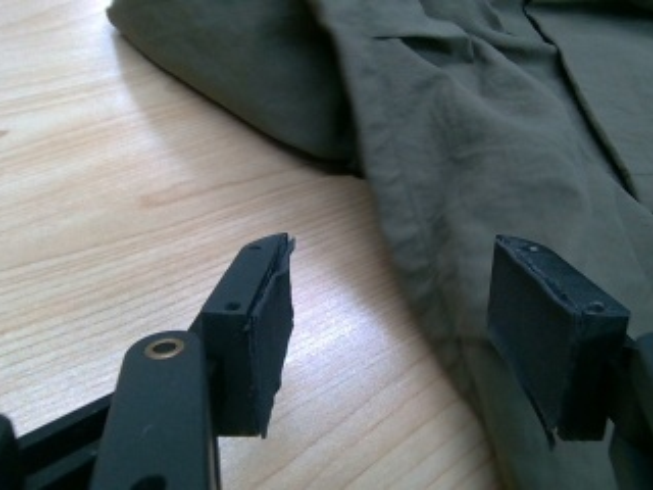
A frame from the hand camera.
please estimate depth for the point at x=517, y=401
[m]
=> Approx. 0.113 m.
The point at x=639, y=248 vs the point at x=66, y=378: how much deeper into the scene is the first? [m]
=> Approx. 0.031 m.
Which is closer to the camera if you compare the point at x=39, y=315 and the point at x=545, y=446?
=> The point at x=545, y=446.
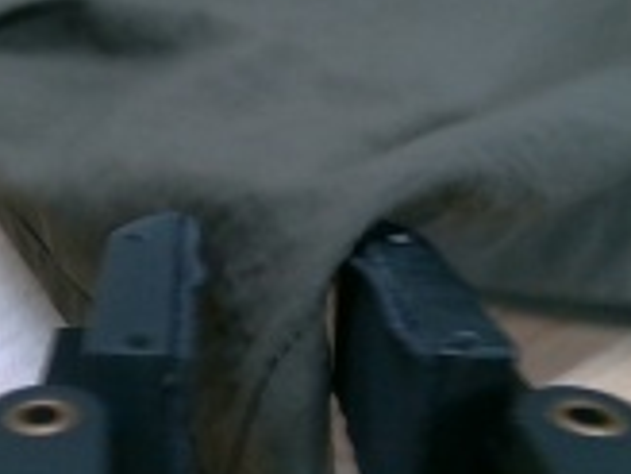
please estimate depth for the point at x=178, y=410
[m]
=> Approx. 0.077 m.
The point at x=602, y=256 vs the point at x=36, y=225: how much deeper into the scene is the first? [m]
=> Approx. 0.034 m.
Which is closer to the camera if you compare the point at x=167, y=59 and the point at x=429, y=441?
=> The point at x=429, y=441.
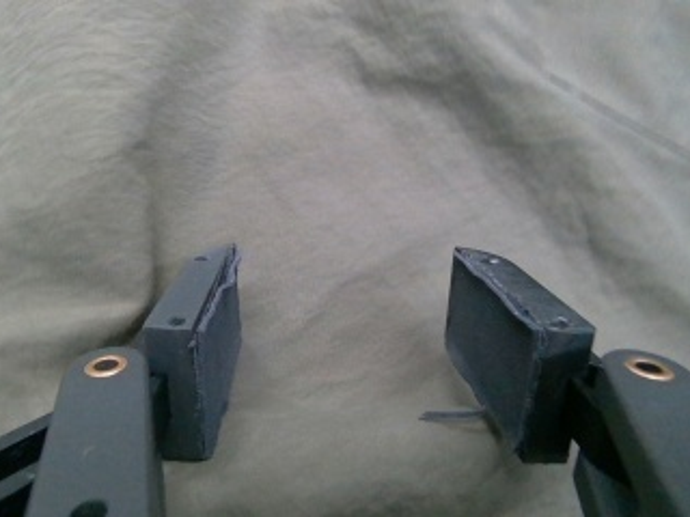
please estimate depth for the point at x=635, y=242
[m]
=> Approx. 0.166 m.
The point at x=591, y=78 vs the point at x=404, y=128: how much deeper into the scene is the first? [m]
=> Approx. 0.028 m.
Which is closer to the camera if you compare the point at x=622, y=80 and the point at x=619, y=296?
=> The point at x=619, y=296.
